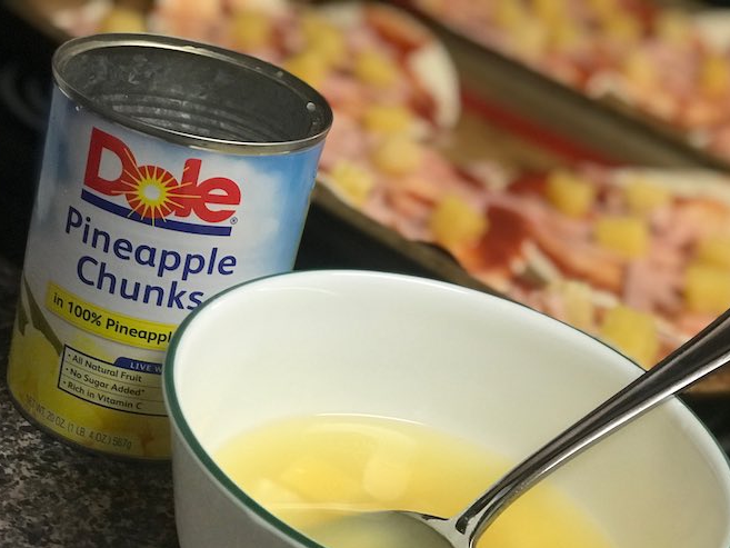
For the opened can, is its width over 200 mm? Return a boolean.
false
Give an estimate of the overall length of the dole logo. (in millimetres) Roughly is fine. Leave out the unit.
45
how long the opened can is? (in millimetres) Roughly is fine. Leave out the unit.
126
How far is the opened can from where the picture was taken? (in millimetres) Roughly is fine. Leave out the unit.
496
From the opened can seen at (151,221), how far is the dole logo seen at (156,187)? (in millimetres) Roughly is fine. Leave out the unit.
12
